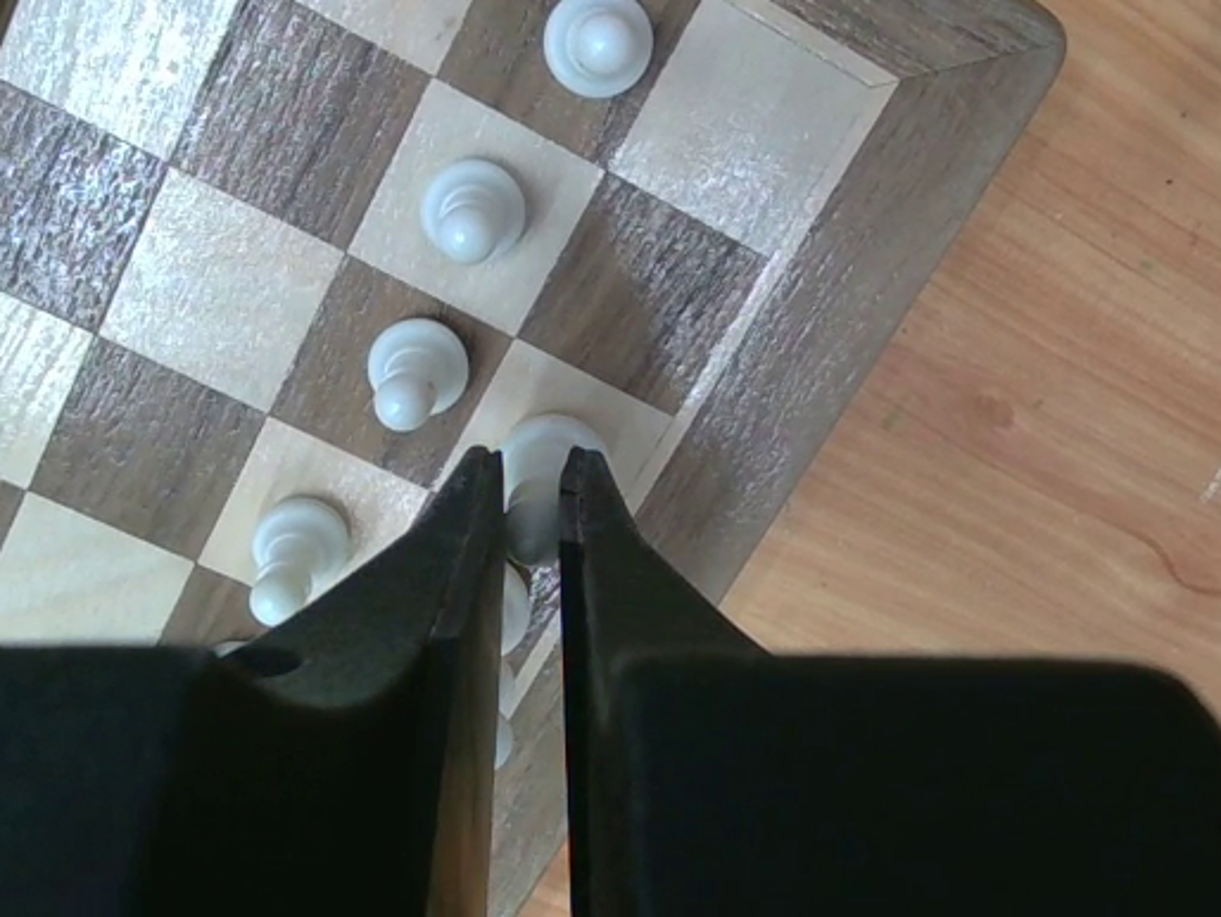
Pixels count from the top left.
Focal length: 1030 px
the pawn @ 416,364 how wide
Roughly 15 millimetres.

